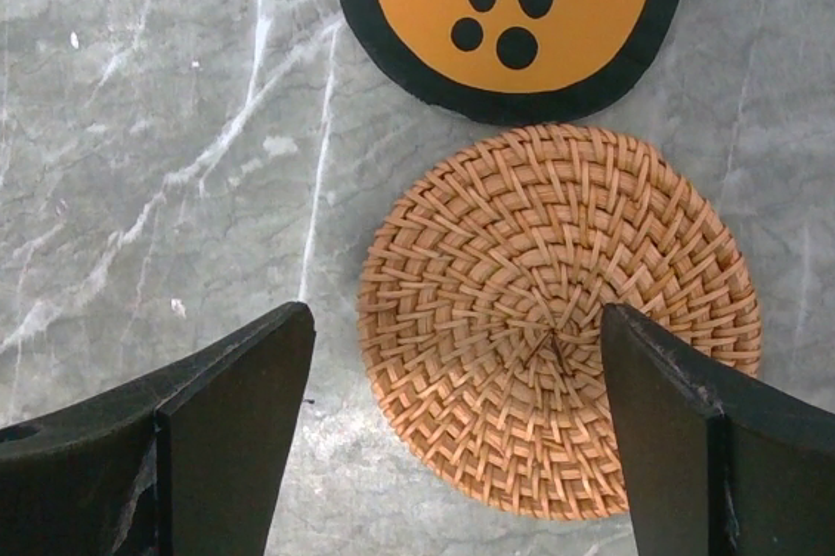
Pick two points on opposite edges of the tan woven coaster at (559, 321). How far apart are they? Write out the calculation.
Real size ≈ 9.6 cm
Opposite edges: (417, 455), (682, 175)
Size in pixels = √((682 − 417)² + (455 − 175)²) = 386 px
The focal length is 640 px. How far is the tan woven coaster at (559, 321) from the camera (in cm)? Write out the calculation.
Depth = focal length × real size ÷ size in pixels = 640 × 9.6 ÷ 386 = 15.9 cm
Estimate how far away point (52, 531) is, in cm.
6.1
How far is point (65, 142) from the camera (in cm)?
17.3
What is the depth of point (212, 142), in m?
0.17
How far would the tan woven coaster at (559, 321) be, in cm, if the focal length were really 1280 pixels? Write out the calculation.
Depth = focal length × real size ÷ size in pixels = 1280 × 9.6 ÷ 386 = 31.8 cm
